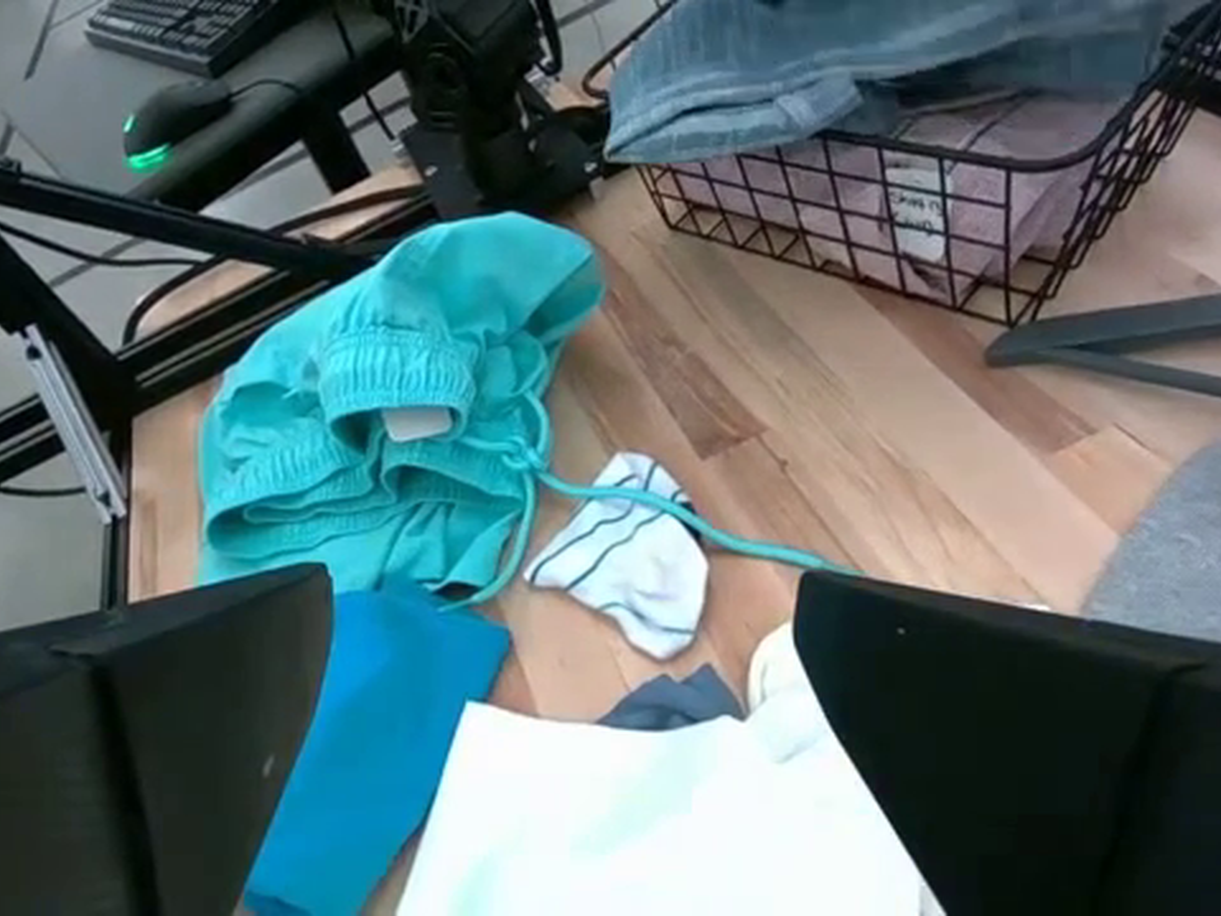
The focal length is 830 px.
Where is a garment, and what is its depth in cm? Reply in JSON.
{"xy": [667, 703], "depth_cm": 36.9}
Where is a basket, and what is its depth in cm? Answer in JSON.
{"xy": [848, 204], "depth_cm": 46.8}
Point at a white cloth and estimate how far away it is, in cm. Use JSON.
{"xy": [627, 561], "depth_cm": 41.8}
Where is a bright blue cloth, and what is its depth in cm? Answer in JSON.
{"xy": [418, 657], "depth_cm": 39.8}
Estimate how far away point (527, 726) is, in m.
0.381
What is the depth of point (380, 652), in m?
0.392
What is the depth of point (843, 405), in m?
0.442
